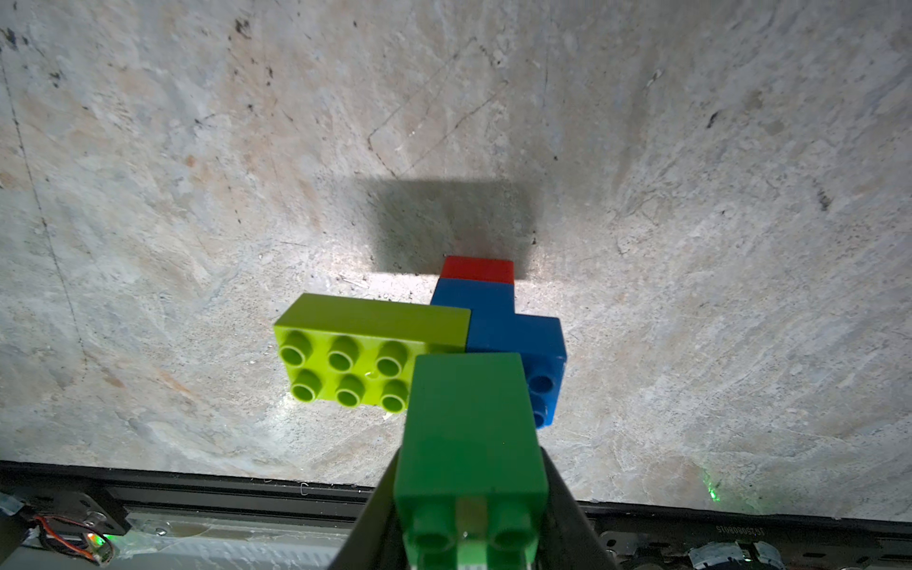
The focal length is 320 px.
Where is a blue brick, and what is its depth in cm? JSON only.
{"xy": [514, 329], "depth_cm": 10.8}
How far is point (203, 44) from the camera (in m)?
0.115
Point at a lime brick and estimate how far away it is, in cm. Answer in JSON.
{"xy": [365, 339], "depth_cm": 10.1}
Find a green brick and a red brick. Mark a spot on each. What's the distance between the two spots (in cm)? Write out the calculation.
Green brick: at (469, 424), depth ≈ 7.4 cm
Red brick: at (477, 270), depth ≈ 14.3 cm
Gap in the image plane ≈ 3.6 cm
Depth gap = 14.3 - 7.4 = 6.9 cm
Straight-line distance = sqrt(gap in the image plane^2 + depth gap^2) = sqrt(3.6^2 + 6.9^2) = 7.8 cm
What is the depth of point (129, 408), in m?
0.217
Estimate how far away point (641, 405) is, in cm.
19.2
